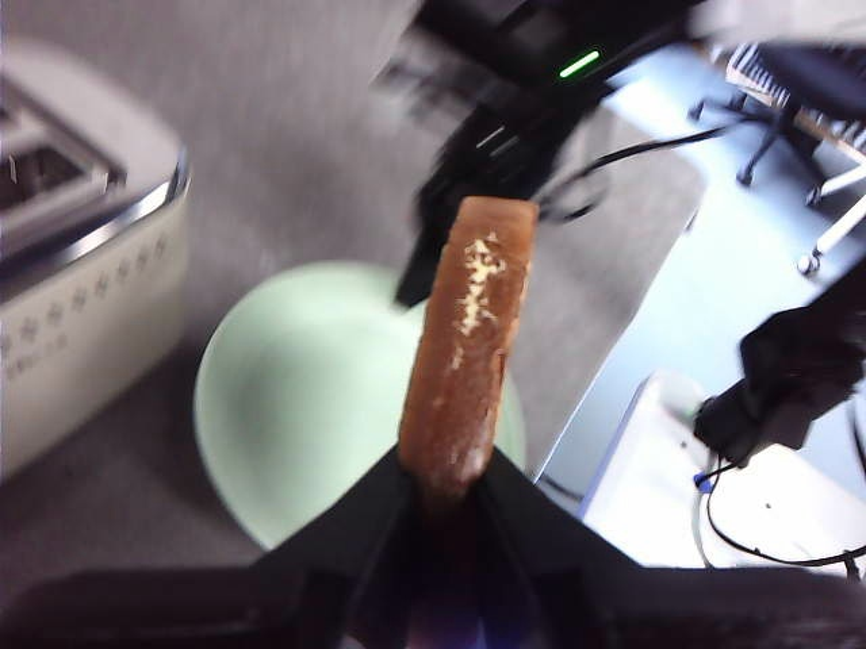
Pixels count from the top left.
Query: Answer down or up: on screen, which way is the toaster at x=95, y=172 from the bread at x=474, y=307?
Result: up
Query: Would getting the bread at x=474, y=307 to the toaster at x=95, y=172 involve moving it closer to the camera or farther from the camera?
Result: farther
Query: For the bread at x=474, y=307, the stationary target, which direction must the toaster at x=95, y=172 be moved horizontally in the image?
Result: right
